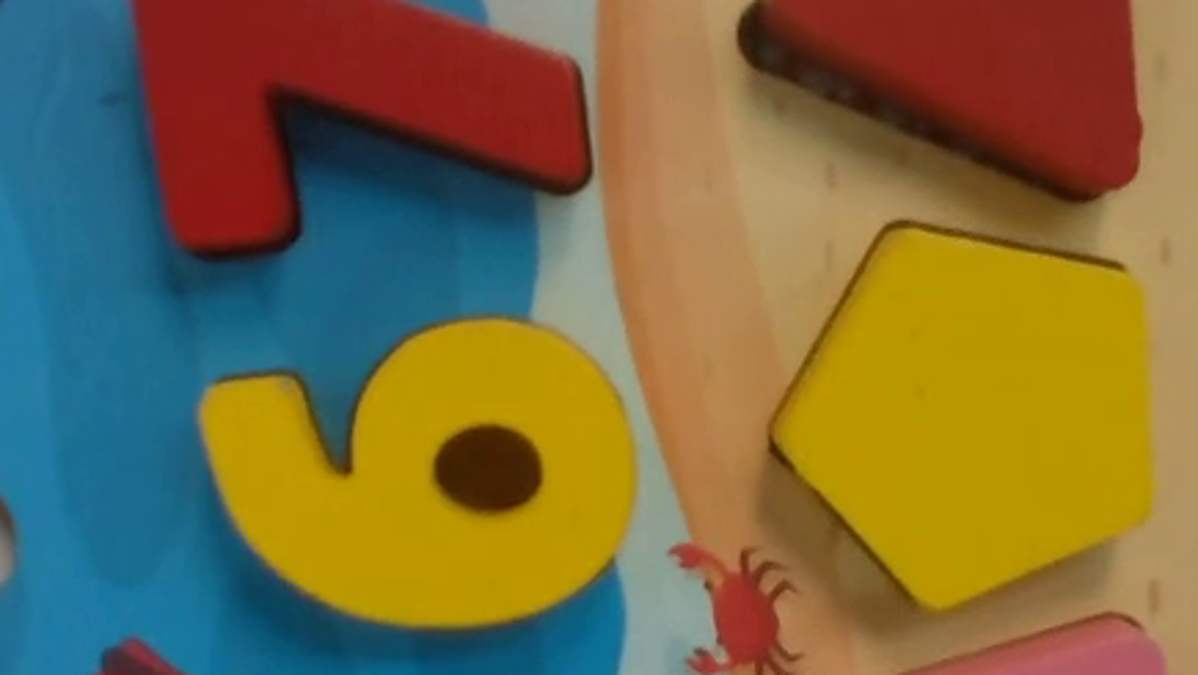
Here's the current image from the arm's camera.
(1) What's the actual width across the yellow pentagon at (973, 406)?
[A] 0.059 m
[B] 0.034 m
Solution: [B] 0.034 m
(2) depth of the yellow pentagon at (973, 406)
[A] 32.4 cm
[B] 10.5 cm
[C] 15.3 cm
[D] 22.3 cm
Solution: [C] 15.3 cm
